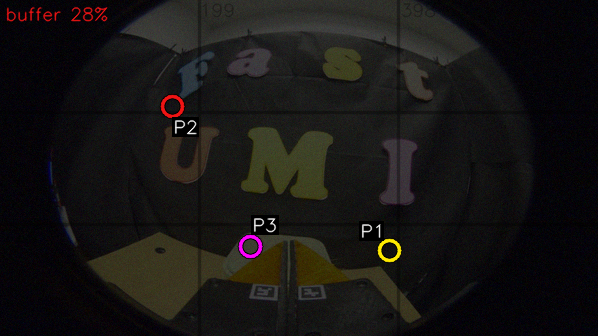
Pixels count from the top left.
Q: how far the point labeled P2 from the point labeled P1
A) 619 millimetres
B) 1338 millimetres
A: B
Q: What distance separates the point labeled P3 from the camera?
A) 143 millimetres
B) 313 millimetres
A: B
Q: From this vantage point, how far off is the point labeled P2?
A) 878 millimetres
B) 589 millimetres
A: B
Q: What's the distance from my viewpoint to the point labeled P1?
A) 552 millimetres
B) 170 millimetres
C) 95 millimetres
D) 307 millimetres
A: A
